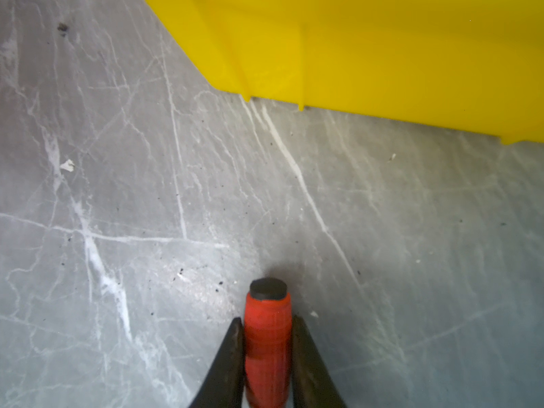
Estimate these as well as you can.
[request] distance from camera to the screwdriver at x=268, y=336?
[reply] Its depth is about 0.081 m.
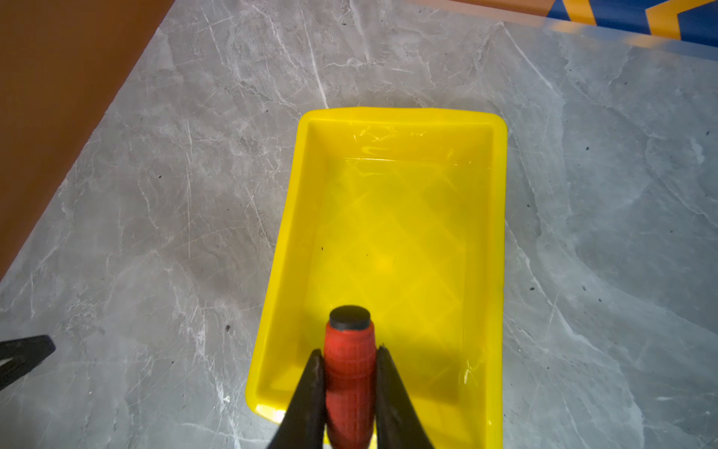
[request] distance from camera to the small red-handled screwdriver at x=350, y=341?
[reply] Its depth is about 0.076 m.
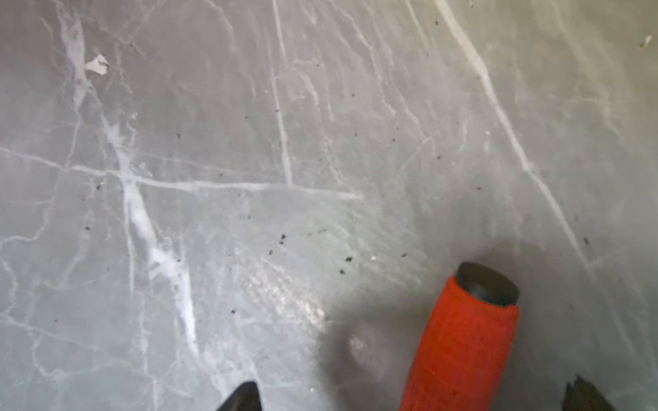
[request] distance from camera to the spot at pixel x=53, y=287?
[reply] Its depth is about 0.154 m.
